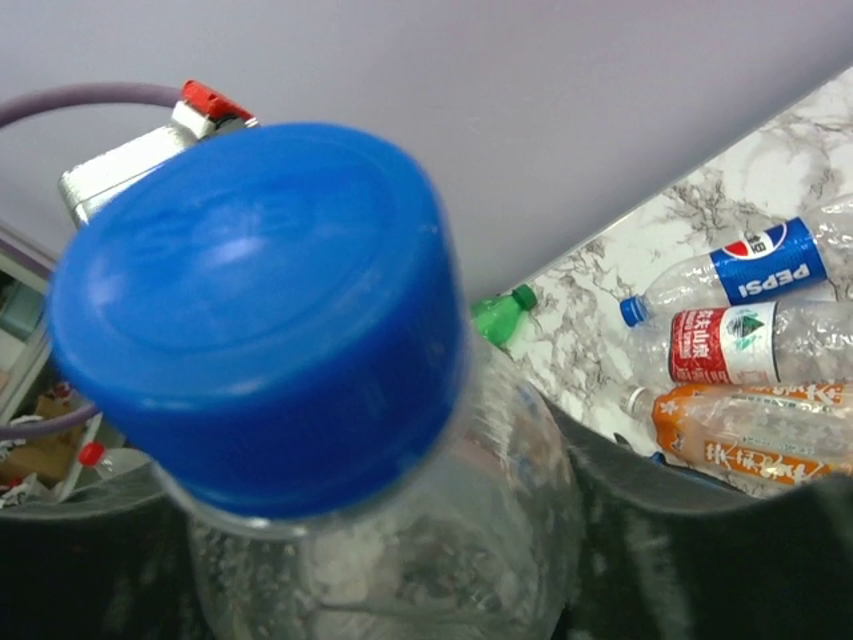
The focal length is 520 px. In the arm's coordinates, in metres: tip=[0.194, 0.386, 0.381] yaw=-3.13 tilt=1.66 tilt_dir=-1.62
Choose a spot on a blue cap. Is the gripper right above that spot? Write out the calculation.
Blue cap: at (227, 323)
Going straight down, the gripper lands: below the picture
Gap right in the picture ~ 0.027 m
Gap up in the picture ~ -0.048 m (measured in the arm's xy plane; from this camera angle, the point appears above the landing spot)
Picture right, in the arm's axes = (cos(yaw), sin(yaw)) = (cos(-3.13), sin(-3.13)) = (-1.000, -0.012)
Picture up, in the arm's axes = (-sin(yaw), cos(yaw)) = (0.012, -1.000)
Move = gap right * picture right + gap up * picture up = 0.027 * (-1.000, -0.012) + (-0.048) * (0.012, -1.000) = (-0.028, 0.048) m
New position = tip + move = (0.194, 0.386) + (-0.028, 0.048) = (0.166, 0.434) m
Distance to move = sqrt((-0.028)**2 + 0.048**2) = 0.056 m
Lined up (within 0.02 m)? 0.056 >= 0.02, so no
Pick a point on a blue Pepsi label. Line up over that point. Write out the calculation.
Blue Pepsi label: at (775, 260)
Going straight down, the gripper lands: below the picture
Gap right in the picture ~ 0.160 m
Gap up in the picture ~ 0.266 m
Picture right, in the arm's axes = (cos(yaw), sin(yaw)) = (cos(-3.13), sin(-3.13)) = (-1.000, -0.012)
Picture up, in the arm's axes = (-sin(yaw), cos(yaw)) = (0.012, -1.000)
Move = gap right * picture right + gap up * picture up = 0.160 * (-1.000, -0.012) + 0.266 * (0.012, -1.000) = (-0.157, -0.268) m
New position = tip + move = (0.194, 0.386) + (-0.157, -0.268) = (0.037, 0.118) m
Distance to move = sqrt((-0.157)**2 + (-0.268)**2) = 0.311 m
Lined up before moving (within 0.02 m)? 0.311 >= 0.02, so no
